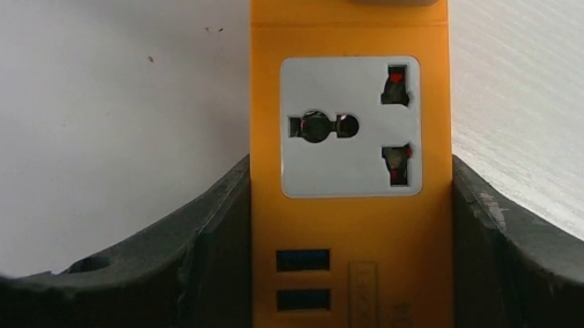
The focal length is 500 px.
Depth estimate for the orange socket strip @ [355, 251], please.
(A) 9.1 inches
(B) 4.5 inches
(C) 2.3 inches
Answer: (B) 4.5 inches
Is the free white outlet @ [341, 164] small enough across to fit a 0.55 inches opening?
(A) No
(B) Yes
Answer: (A) No
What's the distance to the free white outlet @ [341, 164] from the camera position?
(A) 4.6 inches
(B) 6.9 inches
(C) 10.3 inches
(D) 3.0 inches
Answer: (A) 4.6 inches
